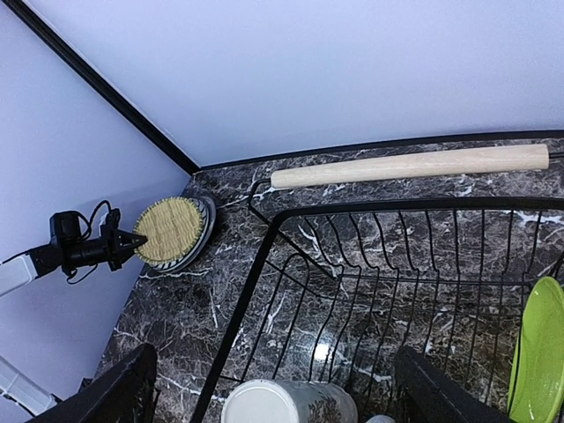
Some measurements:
Input: what move, relative to the hand itself, reaches the cup seen at [257, 401]
Use inches.
Output: Left 0.5 inches, then down 5.5 inches, then forward 2.4 inches.
